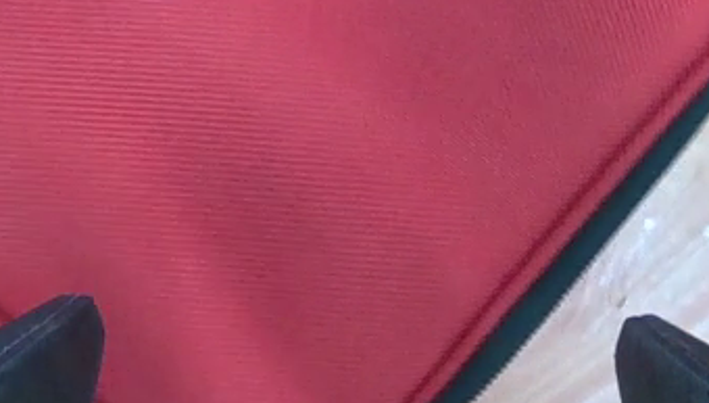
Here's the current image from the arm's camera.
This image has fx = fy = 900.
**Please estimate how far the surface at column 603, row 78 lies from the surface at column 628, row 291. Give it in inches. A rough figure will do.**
Roughly 5 in

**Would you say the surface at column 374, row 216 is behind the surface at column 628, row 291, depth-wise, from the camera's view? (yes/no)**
No

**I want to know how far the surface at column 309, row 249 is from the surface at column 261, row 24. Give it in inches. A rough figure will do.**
Roughly 2 in

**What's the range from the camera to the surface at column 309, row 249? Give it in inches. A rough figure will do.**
Roughly 8 in

